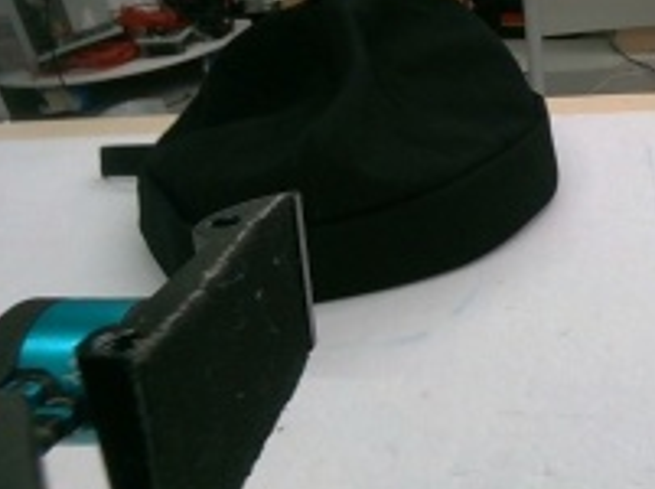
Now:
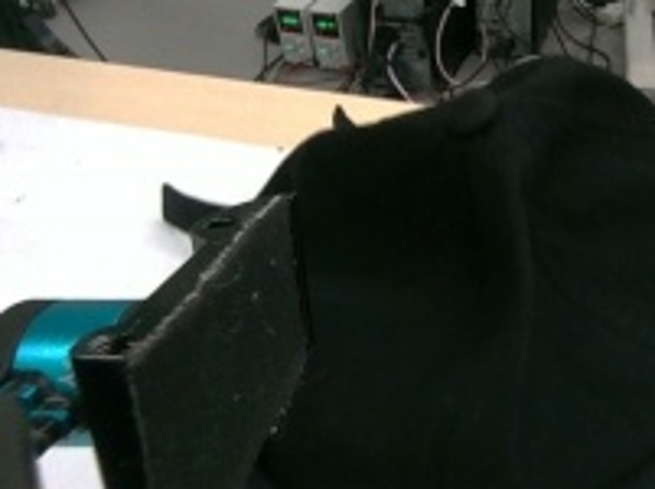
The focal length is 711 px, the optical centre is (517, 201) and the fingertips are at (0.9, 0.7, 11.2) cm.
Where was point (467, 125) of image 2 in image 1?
out of view
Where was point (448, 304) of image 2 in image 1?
[313, 103]
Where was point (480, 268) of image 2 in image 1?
[333, 73]
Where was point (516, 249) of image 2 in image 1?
[353, 46]
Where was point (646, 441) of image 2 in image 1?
[461, 165]
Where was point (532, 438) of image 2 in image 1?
[375, 157]
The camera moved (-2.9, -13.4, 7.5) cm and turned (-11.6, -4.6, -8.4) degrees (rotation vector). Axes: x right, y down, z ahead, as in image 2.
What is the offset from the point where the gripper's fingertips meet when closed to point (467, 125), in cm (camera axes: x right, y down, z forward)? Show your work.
Same point in image 1: out of view, so can't triangulate
Depth by eye ≈ 20.2 cm
Right of the camera = (x - centre x) · depth / focal length = (467 - 517) · 20.2 / 711 = -1.4 cm
Down from the camera = (y - centre y) · depth / focal length = (125 - 201) · 20.2 / 711 = -2.2 cm
From the fingertips = (right, down, depth) - fingertips = (-1.4, -2.2, 20.2) - (0.9, 0.7, 11.2) = (-2.3, -2.9, 9.0) cm
Between the fingers? no
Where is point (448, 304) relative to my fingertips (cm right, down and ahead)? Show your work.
Same point in image 1: (313, 103)
Lens distortion: small
Corrected for the turn = (313, 103) rotated by (11.6, 4.6, 8.4) degrees = (392, -72)
Shift in y = -72 - 304 = -376 px
Pixels from centre = -72 - 201 = -273 px
Depth = (focal length · move down - pixels from centre · move ahead) / shift = (711 · (-13.4) - (-273) · 7.5) / (-376) = (-9527.4 - (-2047.5)) / (-376) = -7479.9 / (-376) = 19.9 cm
Right of the camera = (x - centre x) · depth / focal length = (448 - 517) · 19.9 / 711 = -1.9 cm
Down from the camera = (y - centre y) · depth / focal length = (304 - 201) · 19.9 / 711 = 2.9 cm
From the fingertips = (right, down, depth) - fingertips = (-1.9, 2.9, 19.9) - (0.9, 0.7, 11.2) = (-2.8, 2.2, 8.7) cm
Between the fingers? no
